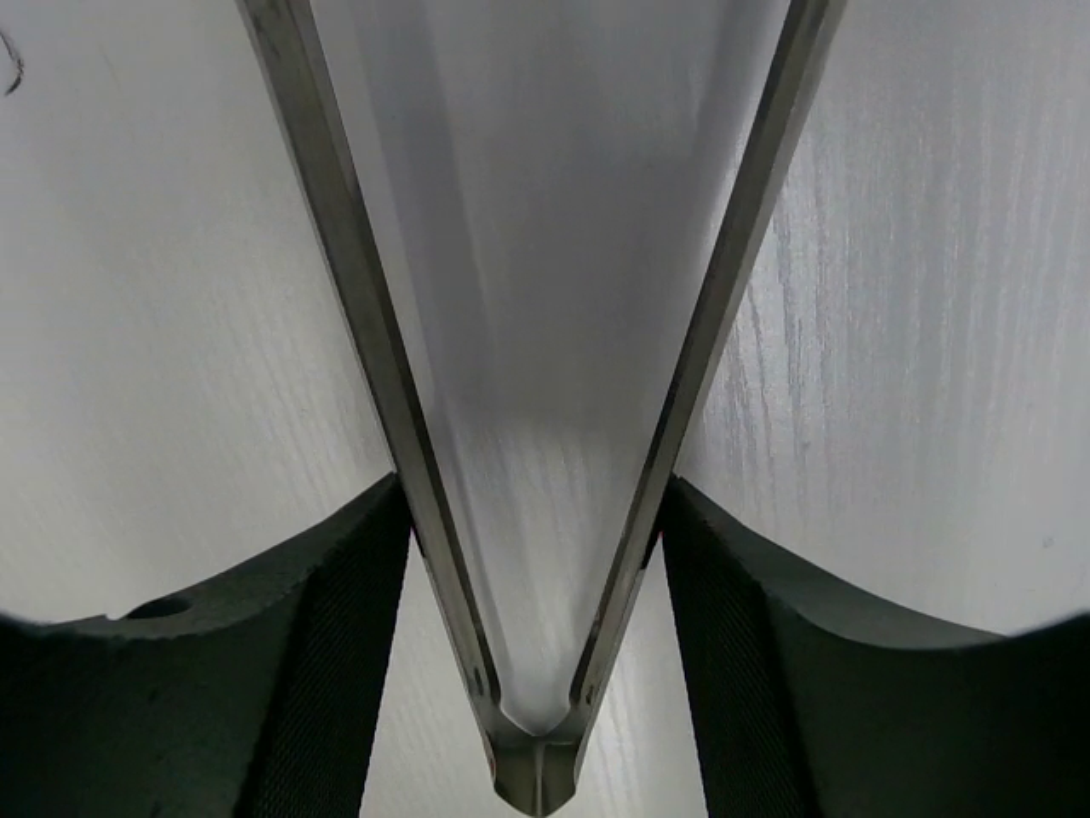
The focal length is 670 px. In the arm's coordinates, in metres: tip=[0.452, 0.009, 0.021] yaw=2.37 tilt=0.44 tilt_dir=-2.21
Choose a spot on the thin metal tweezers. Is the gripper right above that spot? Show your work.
Thin metal tweezers: pixel (535, 767)
Spot straight below the gripper: (537, 475)
Gap right in the picture ≈ -0.001 m
Gap up in the picture ≈ -0.093 m
Picture right, in the arm's axes = (cos(yaw), sin(yaw)) = (cos(2.37), sin(2.37)) = (-0.717, 0.697)
Picture up, in the arm's axes = (-sin(yaw), cos(yaw)) = (-0.697, -0.717)
Move = gap right · picture right + gap up · picture up = -0.001 · (-0.717, 0.697) + (-0.093) · (-0.697, -0.717) = (0.066, 0.066) m
Goal = tip + move = (0.452, 0.009) + (0.066, 0.066) = (0.518, 0.075) m
Length of the move = √(0.066² + 0.066²) = 0.093 m
Lined up (within 0.02 m)? 0.093 ≥ 0.02, so no
